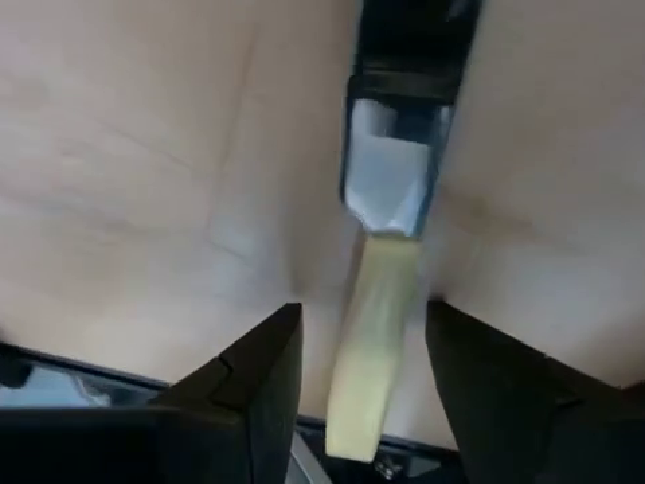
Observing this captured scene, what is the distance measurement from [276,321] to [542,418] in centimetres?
5.2

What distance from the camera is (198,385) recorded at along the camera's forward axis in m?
0.064

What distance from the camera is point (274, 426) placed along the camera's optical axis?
0.072 metres

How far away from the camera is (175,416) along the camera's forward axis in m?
0.036

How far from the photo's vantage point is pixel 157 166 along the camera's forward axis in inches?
3.09

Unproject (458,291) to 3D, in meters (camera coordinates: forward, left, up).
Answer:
(0.097, -0.030, -0.011)

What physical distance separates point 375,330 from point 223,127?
0.051 meters

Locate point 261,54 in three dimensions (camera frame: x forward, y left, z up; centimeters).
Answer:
(6.2, 0.9, 2.7)

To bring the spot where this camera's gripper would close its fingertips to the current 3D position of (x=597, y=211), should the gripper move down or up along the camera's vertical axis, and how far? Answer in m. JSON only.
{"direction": "up", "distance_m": 0.025}

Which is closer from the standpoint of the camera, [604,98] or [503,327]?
[604,98]

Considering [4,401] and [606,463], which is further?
[4,401]

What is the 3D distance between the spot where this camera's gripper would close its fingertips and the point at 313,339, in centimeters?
1.5

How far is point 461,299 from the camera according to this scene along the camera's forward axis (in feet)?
0.325

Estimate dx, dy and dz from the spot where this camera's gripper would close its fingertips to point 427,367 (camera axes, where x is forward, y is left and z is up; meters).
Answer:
(0.013, -0.019, -0.016)

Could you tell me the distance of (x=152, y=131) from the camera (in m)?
0.073

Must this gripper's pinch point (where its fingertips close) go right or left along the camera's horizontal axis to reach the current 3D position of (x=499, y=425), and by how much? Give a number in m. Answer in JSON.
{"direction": "right", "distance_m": 0.018}

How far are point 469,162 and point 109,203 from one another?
0.069 m

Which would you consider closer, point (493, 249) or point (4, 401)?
point (493, 249)

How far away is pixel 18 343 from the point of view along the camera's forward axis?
0.459ft

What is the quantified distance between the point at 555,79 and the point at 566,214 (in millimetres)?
27

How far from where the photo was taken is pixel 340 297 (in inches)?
3.97

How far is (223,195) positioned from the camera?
82 millimetres

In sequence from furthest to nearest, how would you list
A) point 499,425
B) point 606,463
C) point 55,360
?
point 55,360
point 499,425
point 606,463

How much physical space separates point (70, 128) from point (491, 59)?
2.71 inches

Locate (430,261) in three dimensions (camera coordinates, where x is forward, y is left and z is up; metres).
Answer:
(0.092, -0.023, -0.004)

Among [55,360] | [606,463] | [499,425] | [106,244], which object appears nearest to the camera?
[606,463]

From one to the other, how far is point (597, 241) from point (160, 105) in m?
0.081
